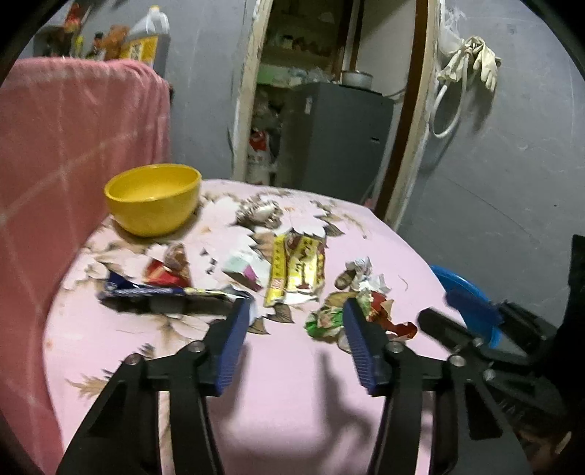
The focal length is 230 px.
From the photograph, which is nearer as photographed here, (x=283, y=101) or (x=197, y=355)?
(x=197, y=355)

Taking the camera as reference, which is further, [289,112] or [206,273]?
[289,112]

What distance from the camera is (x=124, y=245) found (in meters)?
0.216

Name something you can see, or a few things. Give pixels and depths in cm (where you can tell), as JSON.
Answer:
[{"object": "blue basin", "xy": [464, 289]}, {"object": "yellow bowl", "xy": [154, 201], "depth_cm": 20.5}, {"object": "yellow packet", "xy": [296, 270], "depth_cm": 21.5}, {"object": "dark blue wrapper", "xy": [161, 292], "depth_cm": 14.8}, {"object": "pink floral tablecloth", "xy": [293, 402], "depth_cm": 12.2}, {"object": "pink towel", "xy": [73, 146]}]

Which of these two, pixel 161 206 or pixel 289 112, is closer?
pixel 161 206

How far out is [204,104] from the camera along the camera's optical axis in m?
0.533

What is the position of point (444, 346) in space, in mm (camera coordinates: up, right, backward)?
(-64, 97, -109)

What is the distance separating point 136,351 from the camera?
0.402 feet

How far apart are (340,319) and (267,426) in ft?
0.305

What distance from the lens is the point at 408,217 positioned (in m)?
0.985

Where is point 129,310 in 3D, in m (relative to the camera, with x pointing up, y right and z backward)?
(-0.055, -0.141, -0.150)

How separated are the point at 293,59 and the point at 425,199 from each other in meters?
1.621

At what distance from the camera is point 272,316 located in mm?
185

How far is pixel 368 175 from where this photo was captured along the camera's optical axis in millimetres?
1232

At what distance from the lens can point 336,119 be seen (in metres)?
0.993

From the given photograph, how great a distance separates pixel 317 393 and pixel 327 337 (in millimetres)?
51

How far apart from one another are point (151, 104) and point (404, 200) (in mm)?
1006

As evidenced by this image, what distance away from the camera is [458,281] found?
429mm
